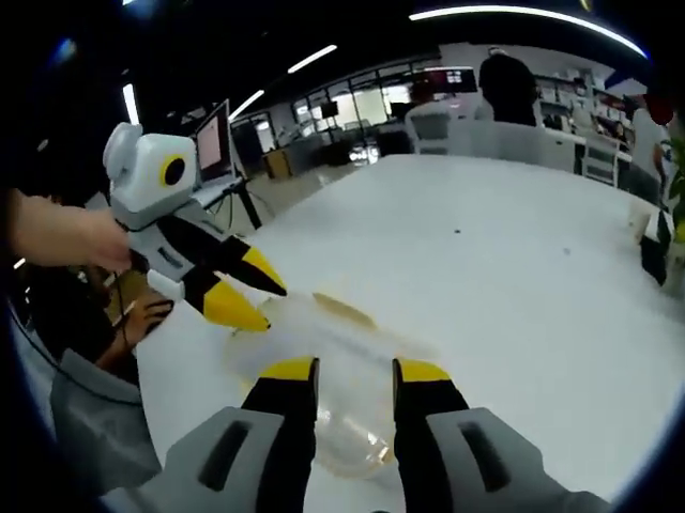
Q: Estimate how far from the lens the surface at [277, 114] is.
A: ~4.616 meters
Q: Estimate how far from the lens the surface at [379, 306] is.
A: ~0.279 meters
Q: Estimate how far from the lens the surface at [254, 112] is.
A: ~4.418 meters
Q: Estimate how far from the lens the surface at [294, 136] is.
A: ~4.860 meters
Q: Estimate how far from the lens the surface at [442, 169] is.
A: ~0.666 meters
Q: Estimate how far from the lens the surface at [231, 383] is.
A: ~0.224 meters
